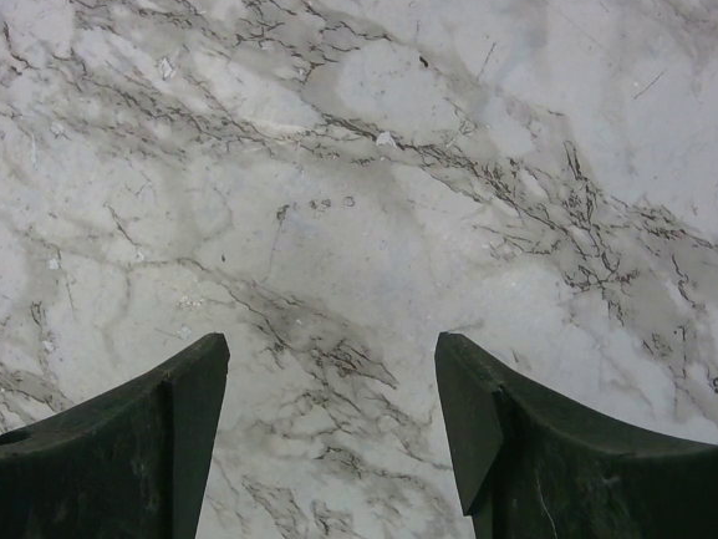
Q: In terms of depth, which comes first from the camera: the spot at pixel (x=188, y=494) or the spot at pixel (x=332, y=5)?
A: The spot at pixel (x=188, y=494) is closer to the camera.
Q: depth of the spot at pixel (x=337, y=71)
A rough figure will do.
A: I'd say 26 cm.
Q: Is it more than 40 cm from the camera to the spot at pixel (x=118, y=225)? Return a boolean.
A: false
